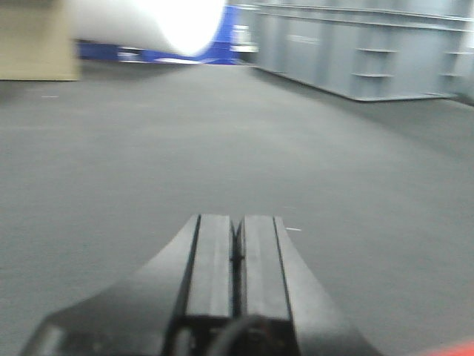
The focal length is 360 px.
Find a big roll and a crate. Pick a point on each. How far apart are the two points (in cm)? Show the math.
Big roll: pixel (181, 27), depth ≈ 113.9 cm
Crate: pixel (361, 55), depth ≈ 94.0 cm
Gap in the image plane ≈ 50.5 cm
Depth gap = 113.9 - 94.0 = 19.9 cm
Straight-line distance = √(gap in the image plane² + depth gap²) = √(50.5² + 19.9²) = 54.3 cm
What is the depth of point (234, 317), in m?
0.070
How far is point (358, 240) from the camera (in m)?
0.373
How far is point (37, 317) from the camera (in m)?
0.255
